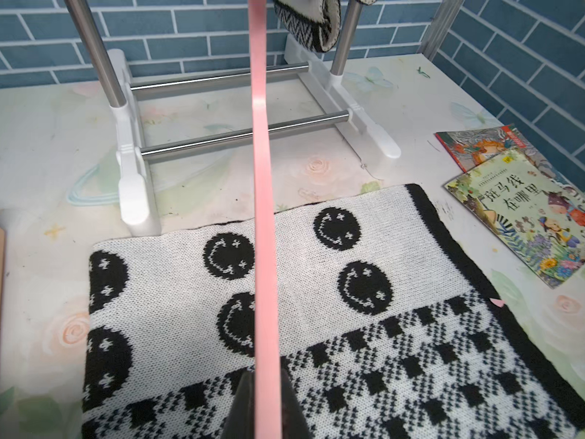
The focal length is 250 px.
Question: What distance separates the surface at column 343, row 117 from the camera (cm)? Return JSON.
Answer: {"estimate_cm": 43.7}

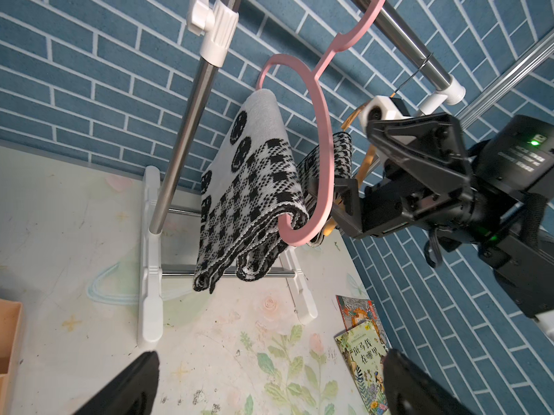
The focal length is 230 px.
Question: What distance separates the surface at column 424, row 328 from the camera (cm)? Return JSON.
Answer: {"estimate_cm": 70.6}

